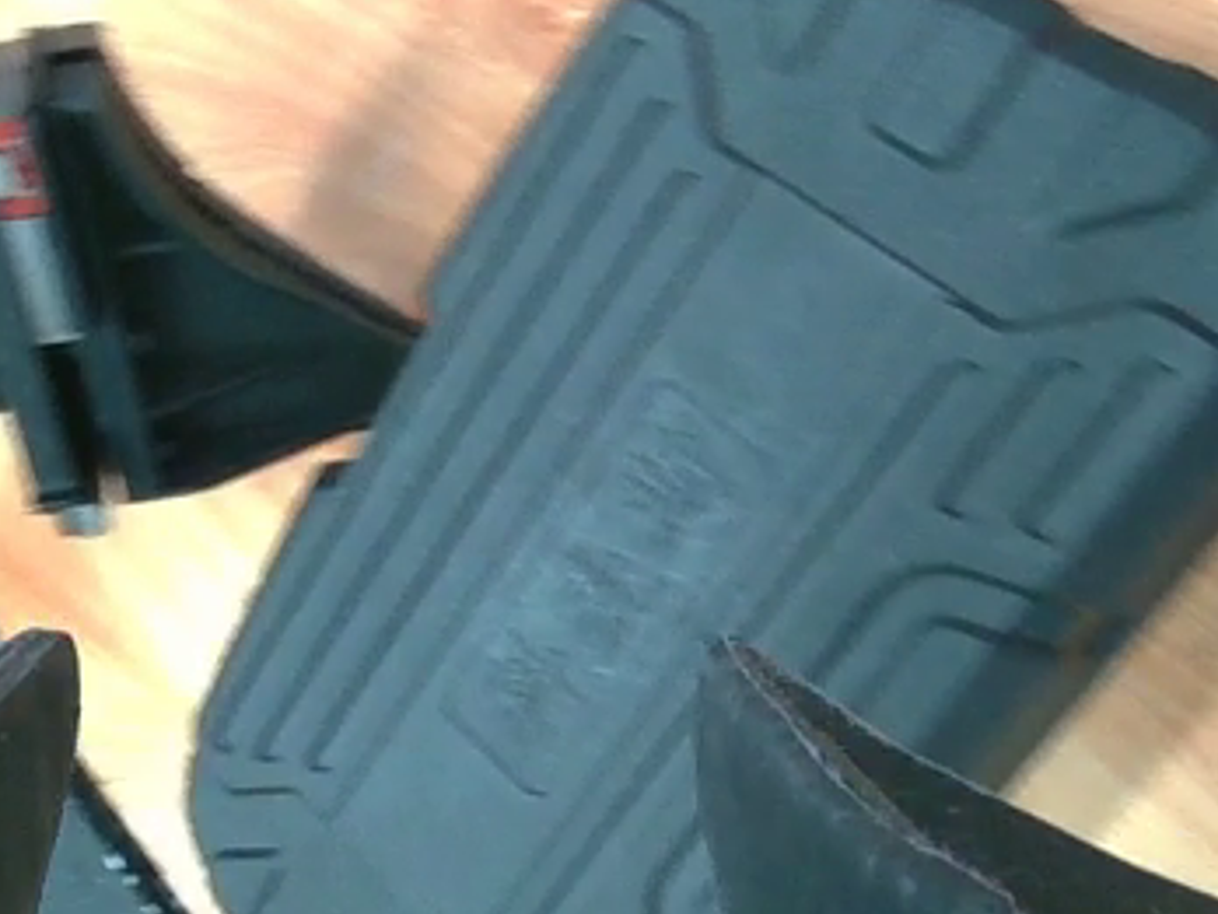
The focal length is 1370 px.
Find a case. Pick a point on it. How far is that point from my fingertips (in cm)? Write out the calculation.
Where the fingertips would meet: at (379, 671), depth ≈ 14.9 cm
Case: at (887, 309), depth ≈ 22.6 cm
Forward = object depth - fingertip depth = 22.6 - 14.9 = 7.7 cm
Right of the fingertips ≈ 8.1 cm
Down from the fingertips ≈ -5.0 cm
Distance = √(forward² + right² + down²) = √(7.7² + 8.1² + (-5.0)²) = 12.2 cm
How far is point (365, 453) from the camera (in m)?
0.290
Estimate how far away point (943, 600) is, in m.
0.218
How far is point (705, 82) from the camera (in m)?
0.248
